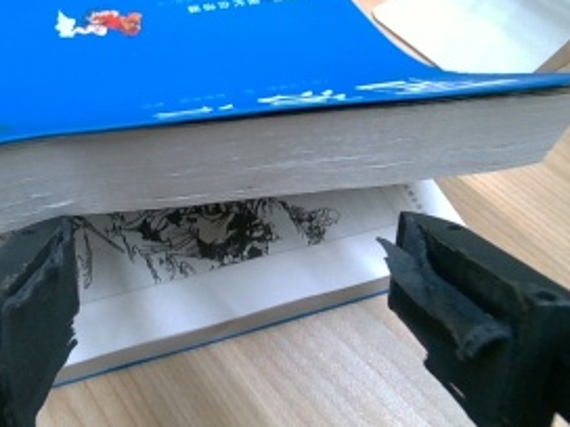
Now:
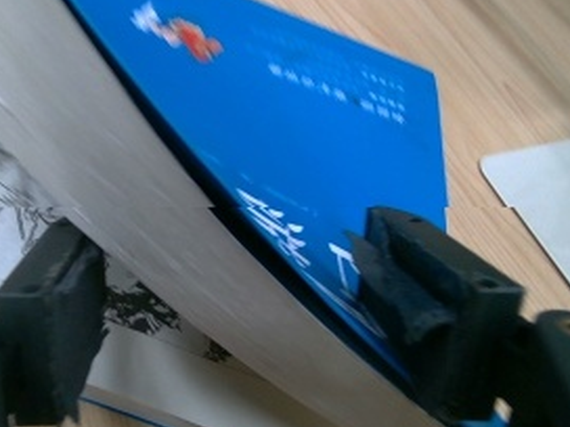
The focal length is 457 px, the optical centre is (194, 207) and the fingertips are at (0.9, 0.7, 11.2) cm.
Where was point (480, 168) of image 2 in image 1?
[375, 17]
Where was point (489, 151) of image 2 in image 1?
[379, 2]
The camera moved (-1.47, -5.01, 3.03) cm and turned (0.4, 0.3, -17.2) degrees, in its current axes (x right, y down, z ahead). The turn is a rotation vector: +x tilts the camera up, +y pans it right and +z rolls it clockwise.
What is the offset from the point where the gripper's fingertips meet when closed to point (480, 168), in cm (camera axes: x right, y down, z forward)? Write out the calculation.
Match in image 1: (375, 17)
Lens distortion: small
With the camera's turn undone = (375, 17) rotated by (-0.4, -0.3, 17.2) degrees = (419, 82)
Parallax in y = 82 − 168 = -86 px
Pixels from centre = 82 − 207 = -125 px
Depth = (focal length × move down − pixels from centre × move ahead) / parallax = (457 × (-5.01) − (-125) × 3.03) / (-86) = (-2289.57 − (-378.75)) / (-86) = -1910.82 / (-86) = 22.2 cm
Right of the camera ≈ 14.1 cm
Down from the camera ≈ -1.9 cm
Offset = (right, down, depth) − fingertips = (14.1, -1.9, 22.2) − (0.9, 0.7, 11.2) = (13.2, -2.6, 11.0) cm
Between the fingers? no
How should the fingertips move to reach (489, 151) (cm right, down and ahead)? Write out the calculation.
Match in image 1: (379, 2)
Lens distortion: small
With the camera's turn undone = (379, 2) rotated by (-0.4, -0.3, 17.2) degrees = (427, 69)
Parallax in y = 69 − 151 = -82 px
Pixels from centre = 69 − 207 = -138 px
Depth = (focal length × move down − pixels from centre × move ahead) / parallax = (457 × (-5.01) − (-138) × 3.03) / (-82) = (-2289.57 − (-418.14)) / (-82) = -1871.43 / (-82) = 22.8 cm
Right of the camera ≈ 14.9 cm
Down from the camera ≈ -2.8 cm
Offset = (right, down, depth) − fingertips = (14.9, -2.8, 22.8) − (0.9, 0.7, 11.2) = (14.0, -3.5, 11.6) cm
Between the fingers? no
